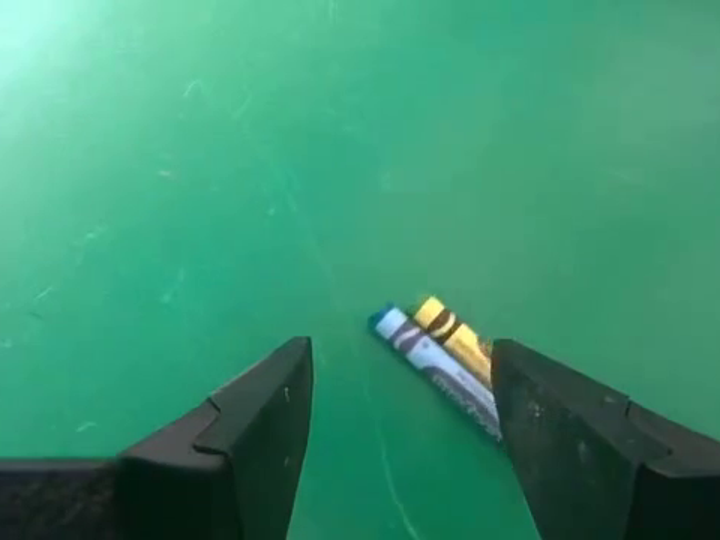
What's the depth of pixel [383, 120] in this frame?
about 6.2 in
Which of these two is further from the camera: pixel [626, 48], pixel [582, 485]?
pixel [626, 48]
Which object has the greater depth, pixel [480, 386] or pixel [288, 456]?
pixel [480, 386]
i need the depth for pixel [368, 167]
about 6.0 in
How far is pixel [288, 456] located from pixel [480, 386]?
about 2.5 in
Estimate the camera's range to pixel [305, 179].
about 6.0 in
